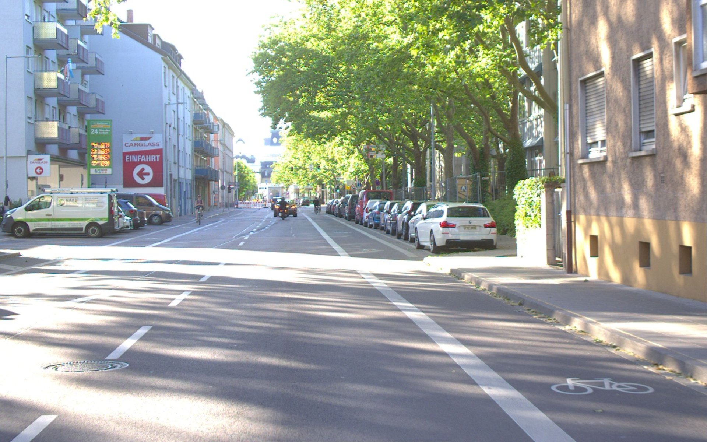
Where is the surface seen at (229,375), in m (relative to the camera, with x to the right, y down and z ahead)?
(-1.02, 1.33, 10.60)

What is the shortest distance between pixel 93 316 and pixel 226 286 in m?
5.42

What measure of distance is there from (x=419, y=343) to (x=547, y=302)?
4792 millimetres

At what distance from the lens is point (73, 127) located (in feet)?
238

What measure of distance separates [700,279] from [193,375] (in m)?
8.26

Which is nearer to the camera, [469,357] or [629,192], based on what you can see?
[469,357]

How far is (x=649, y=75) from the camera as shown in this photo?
18937 mm

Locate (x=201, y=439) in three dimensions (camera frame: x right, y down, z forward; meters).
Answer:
(-0.93, 1.38, 7.86)

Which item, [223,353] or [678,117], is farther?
[678,117]

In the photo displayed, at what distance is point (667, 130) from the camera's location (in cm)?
1777

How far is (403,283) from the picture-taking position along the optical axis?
21.8m

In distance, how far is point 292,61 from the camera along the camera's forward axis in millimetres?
71970

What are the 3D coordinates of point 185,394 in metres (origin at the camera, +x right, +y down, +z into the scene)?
(-1.25, 1.34, 9.55)

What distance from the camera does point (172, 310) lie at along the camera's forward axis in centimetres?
1626

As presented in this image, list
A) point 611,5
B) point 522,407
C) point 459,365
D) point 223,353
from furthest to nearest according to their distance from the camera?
1. point 611,5
2. point 223,353
3. point 459,365
4. point 522,407

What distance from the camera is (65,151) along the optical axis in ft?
249

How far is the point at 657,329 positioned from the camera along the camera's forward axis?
12984mm

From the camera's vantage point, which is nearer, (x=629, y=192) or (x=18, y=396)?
(x=18, y=396)

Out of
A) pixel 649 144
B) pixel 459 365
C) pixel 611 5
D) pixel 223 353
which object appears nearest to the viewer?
pixel 459 365

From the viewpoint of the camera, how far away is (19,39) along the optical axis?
229 feet

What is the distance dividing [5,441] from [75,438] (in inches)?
16.7

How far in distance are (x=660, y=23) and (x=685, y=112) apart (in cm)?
168

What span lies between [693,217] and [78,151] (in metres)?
66.8
